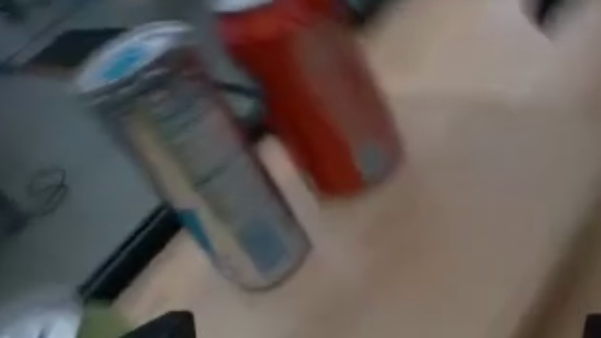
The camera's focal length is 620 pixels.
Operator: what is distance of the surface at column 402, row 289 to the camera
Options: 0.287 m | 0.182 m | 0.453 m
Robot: 0.287 m
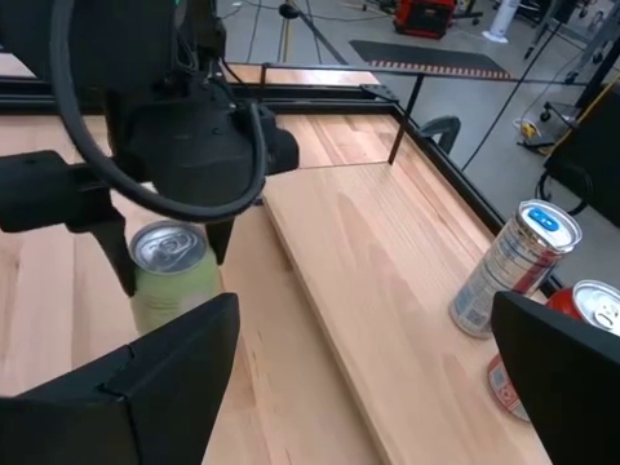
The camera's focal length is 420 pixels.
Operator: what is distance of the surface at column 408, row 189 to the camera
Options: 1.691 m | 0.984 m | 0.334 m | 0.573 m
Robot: 0.573 m
